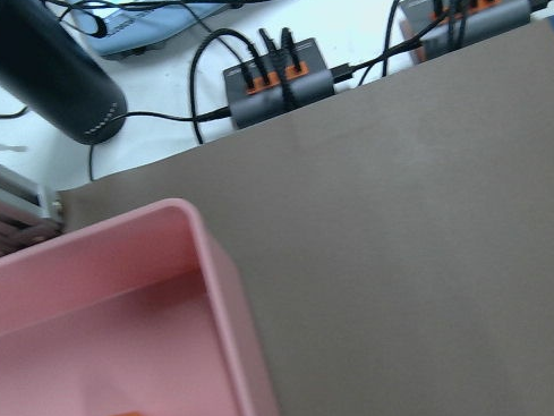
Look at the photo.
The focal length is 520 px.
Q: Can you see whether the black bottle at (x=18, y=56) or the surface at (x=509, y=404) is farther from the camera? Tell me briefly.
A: Probably the black bottle at (x=18, y=56).
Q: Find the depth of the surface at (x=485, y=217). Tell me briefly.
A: Its depth is about 32.9 centimeters.
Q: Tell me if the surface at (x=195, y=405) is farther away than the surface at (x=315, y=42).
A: No.
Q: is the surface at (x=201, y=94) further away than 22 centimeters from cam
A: Yes.
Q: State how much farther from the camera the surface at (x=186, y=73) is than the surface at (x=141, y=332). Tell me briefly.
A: Close to 18.3 centimeters.
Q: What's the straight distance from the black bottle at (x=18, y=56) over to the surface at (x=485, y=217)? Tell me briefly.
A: Roughly 35.0 centimeters.
